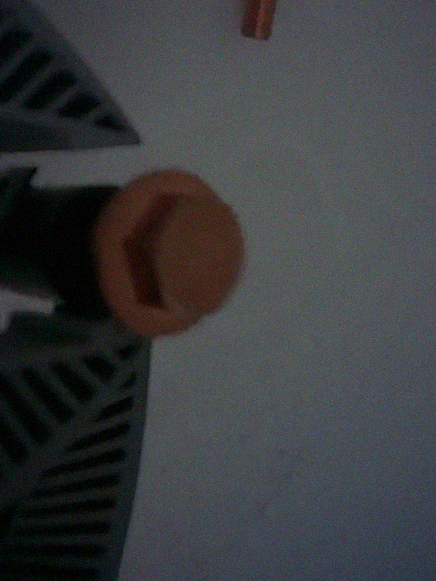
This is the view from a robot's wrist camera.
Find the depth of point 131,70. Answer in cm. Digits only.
27.9

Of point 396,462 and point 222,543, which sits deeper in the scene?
point 222,543

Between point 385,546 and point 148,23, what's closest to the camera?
point 385,546

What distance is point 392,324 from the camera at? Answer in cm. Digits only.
21.5

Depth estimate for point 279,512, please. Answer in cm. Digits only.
22.3

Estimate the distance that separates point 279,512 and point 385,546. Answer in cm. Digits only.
5.4

